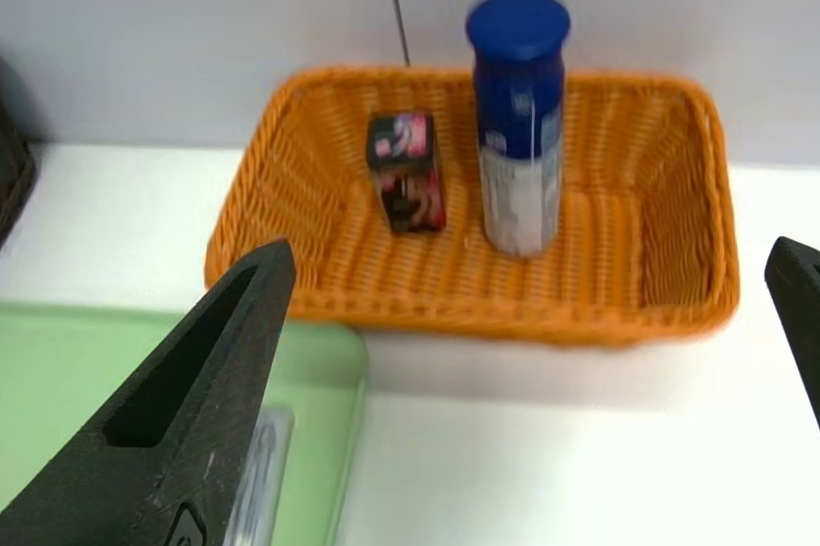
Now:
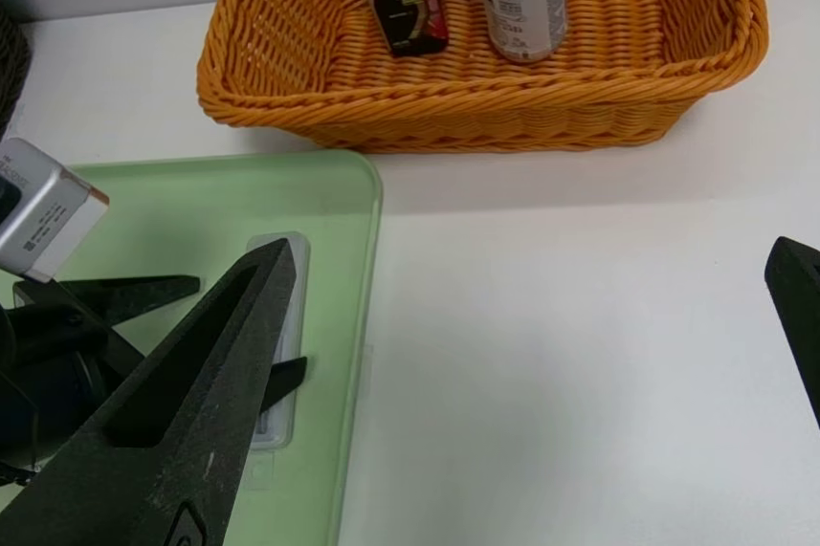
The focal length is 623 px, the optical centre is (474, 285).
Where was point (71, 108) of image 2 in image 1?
[69, 238]
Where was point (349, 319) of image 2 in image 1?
[325, 503]
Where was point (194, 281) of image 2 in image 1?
hidden
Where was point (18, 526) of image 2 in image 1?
on the gripper
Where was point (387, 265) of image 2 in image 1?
[367, 447]
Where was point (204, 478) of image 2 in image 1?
on the gripper
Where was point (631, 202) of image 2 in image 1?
[605, 408]
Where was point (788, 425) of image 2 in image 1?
out of view
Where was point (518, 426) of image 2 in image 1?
out of view
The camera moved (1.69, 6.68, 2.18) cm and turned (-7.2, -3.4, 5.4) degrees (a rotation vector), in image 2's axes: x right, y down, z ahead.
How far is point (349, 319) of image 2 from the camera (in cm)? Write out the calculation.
Match in image 1: (325, 503)
Lens distortion: small
Corrected for the turn = (325, 503) rotated by (7.2, 3.4, -5.4) degrees = (385, 427)
Shift in y = 427 - 319 = 108 px
Pixels from centre = 427 - 285 = 142 px
Depth = (focal length × move down - pixels from centre × move ahead) / shift = (623 × 6.68 - 142 × 2.18) / 108 = (4161.64 - 309.56) / 108 = 3852.08 / 108 = 35.7 cm
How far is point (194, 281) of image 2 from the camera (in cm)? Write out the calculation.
Match in image 1: hidden, so can't triangulate
Depth by eye ≈ 36.9 cm
